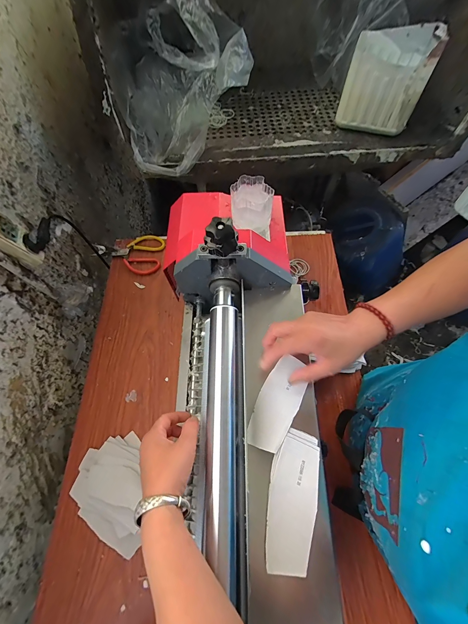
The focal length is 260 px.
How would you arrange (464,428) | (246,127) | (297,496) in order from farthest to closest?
(246,127)
(297,496)
(464,428)

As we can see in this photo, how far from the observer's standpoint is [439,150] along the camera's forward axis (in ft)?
2.57

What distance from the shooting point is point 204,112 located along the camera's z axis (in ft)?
2.31

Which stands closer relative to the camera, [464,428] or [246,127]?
[464,428]

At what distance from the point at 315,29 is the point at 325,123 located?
225 mm

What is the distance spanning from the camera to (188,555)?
0.24m

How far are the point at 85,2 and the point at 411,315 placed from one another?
876 mm

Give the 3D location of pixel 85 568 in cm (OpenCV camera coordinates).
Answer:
(-25.2, 43.6, 44.5)

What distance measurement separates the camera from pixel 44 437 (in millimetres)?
591

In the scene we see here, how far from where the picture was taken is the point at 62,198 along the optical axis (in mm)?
690

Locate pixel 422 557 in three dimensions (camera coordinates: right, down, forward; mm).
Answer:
(139, 181, 194)

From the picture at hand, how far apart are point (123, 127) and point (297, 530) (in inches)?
35.11

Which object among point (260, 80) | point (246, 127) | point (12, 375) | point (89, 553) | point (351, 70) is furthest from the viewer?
point (260, 80)

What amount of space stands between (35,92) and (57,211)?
0.27 meters

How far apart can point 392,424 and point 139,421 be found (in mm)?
462

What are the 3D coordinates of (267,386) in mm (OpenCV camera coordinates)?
(50, 109, 386)

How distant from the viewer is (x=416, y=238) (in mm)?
1383

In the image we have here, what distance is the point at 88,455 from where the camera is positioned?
51.4 centimetres

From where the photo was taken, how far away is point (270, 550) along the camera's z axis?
296 millimetres

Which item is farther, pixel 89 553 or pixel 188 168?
pixel 188 168

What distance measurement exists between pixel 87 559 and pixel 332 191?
143.9 centimetres

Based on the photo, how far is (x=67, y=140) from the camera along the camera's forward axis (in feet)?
2.43

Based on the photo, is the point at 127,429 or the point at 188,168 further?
the point at 188,168
